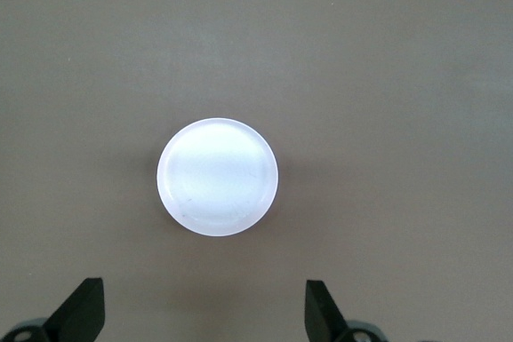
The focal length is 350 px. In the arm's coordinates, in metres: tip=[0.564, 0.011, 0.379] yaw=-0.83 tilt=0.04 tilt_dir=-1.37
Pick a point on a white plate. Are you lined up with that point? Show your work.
White plate: at (217, 168)
Where the gripper would land: (212, 168)
Error right in the picture ≈ 0.007 m
Error up in the picture ≈ -0.001 m
Picture right, in the arm's axes = (cos(yaw), sin(yaw)) = (cos(-0.83), sin(-0.83)) = (0.675, -0.738)
Picture up, in the arm's axes = (-sin(yaw), cos(yaw)) = (0.738, 0.675)
Move = error right · picture right + error up · picture up = 0.007 · (0.675, -0.738) + (-0.001) · (0.738, 0.675) = (0.004, -0.006) m
New position = tip + move = (0.564, 0.011) + (0.004, -0.006) = (0.568, 0.005) m
Distance to move = √(0.004² + (-0.006)²) = 0.007 m
Lined up (within 0.02 m)? 0.007 < 0.02, so yes
